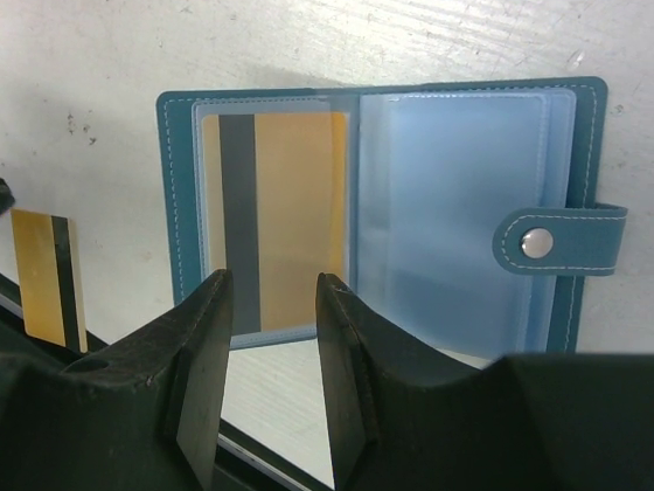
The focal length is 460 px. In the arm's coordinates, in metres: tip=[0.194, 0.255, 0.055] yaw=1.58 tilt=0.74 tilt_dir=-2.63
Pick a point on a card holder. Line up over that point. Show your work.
Card holder: at (395, 189)
Where the gripper would land: (304, 257)
Offset right in the picture ≈ 0.030 m
Offset up in the picture ≈ 0.026 m
Picture right, in the arm's axes = (cos(yaw), sin(yaw)) = (cos(1.58), sin(1.58)) = (-0.009, 1.000)
Picture up, in the arm's axes = (-sin(yaw), cos(yaw)) = (-1.000, -0.009)
Move = offset right · picture right + offset up · picture up = 0.030 · (-0.009, 1.000) + 0.026 · (-1.000, -0.009) = (-0.026, 0.030) m
New position = tip + move = (0.194, 0.255) + (-0.026, 0.030) = (0.168, 0.285) m
Distance to move = √((-0.026)² + 0.030²) = 0.040 m
Lined up before the move (within 0.02 m)? 0.040 ≥ 0.02, so no
